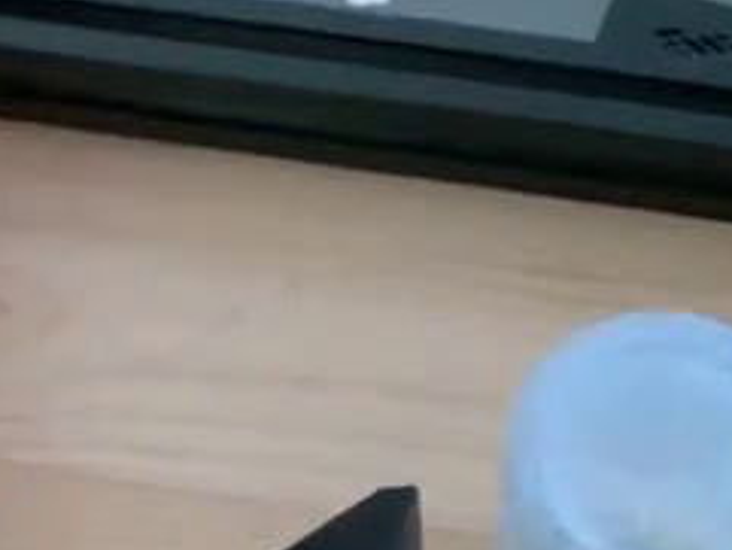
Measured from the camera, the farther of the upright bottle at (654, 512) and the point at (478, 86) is the point at (478, 86).
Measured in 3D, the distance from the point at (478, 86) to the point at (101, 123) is 3 inches.
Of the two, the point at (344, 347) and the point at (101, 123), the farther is the point at (101, 123).
